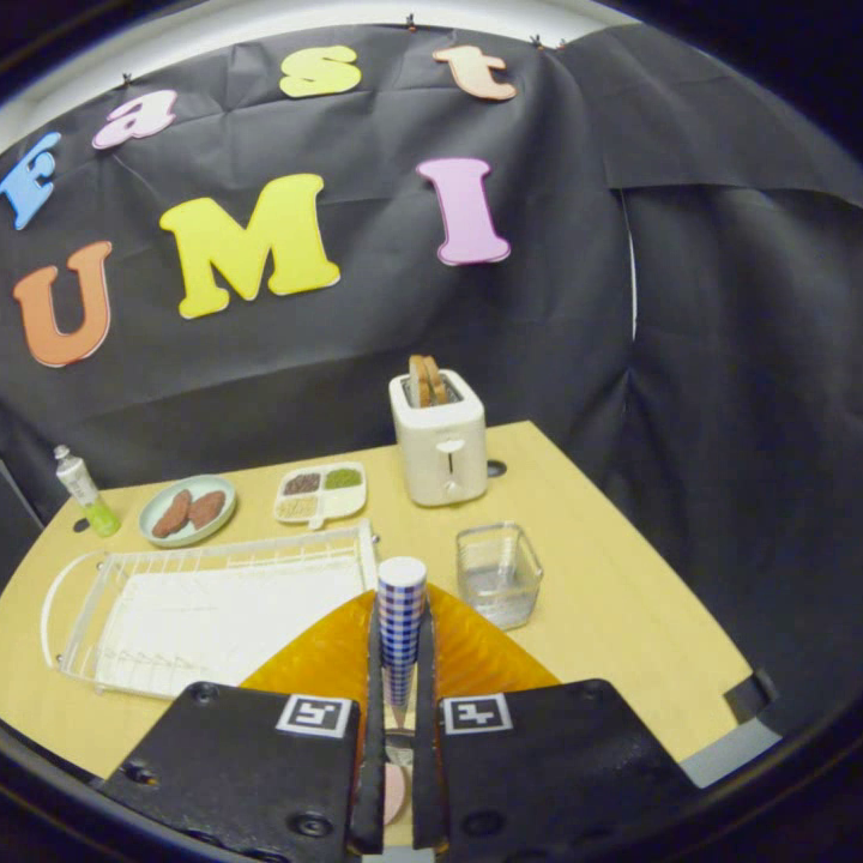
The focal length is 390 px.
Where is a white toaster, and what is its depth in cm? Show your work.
Position in the image: (442, 433)
Endpoints: (398, 444), (485, 428)
Size in pixels = √((485 − 398)² + (444 − 428)²) = 88 px
Real size ≈ 12.0 cm
Depth = focal length × real size / size in pixels = 390 × 12.0 / 88 = 53.2 cm
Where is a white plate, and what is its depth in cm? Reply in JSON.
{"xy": [203, 483], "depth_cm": 67.6}
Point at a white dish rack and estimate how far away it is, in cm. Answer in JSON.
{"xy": [197, 609], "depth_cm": 39.3}
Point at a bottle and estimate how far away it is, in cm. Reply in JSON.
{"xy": [74, 477], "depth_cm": 47.8}
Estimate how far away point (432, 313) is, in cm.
75.6
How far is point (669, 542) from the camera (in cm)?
80.5
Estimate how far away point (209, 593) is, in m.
0.421
